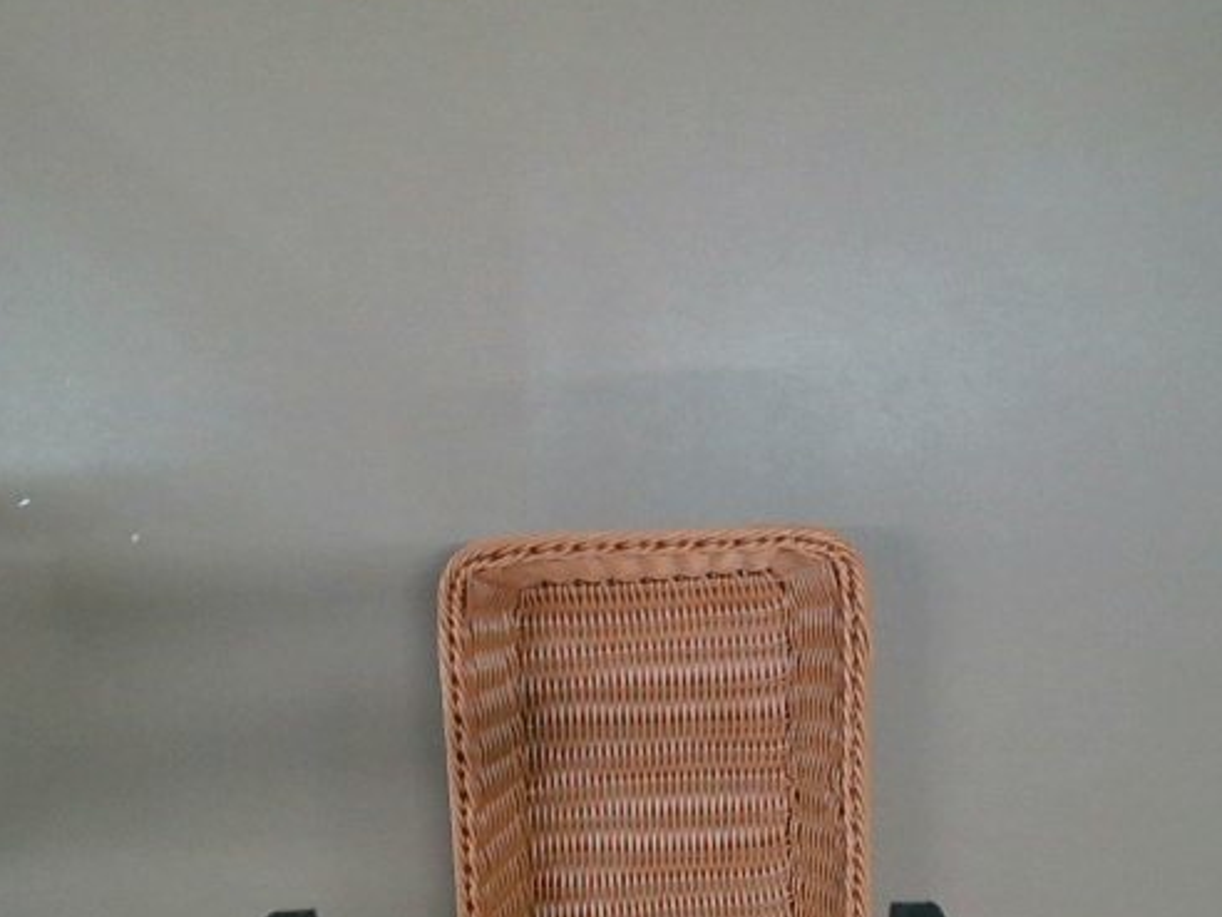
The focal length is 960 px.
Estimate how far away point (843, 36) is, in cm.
56.9
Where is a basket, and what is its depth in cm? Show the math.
Location: (490, 793)
Opposite edges: (452, 822), (868, 798)
Apparent span = sqrt((868 - 452)**2 + (822 - 798)**2) = 417 px
Physical span ~ 24.1 cm
Depth = focal length * physical span / apparent span = 960 * 24.1 / 417 = 55.5 cm
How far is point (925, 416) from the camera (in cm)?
59.6
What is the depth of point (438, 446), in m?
0.595
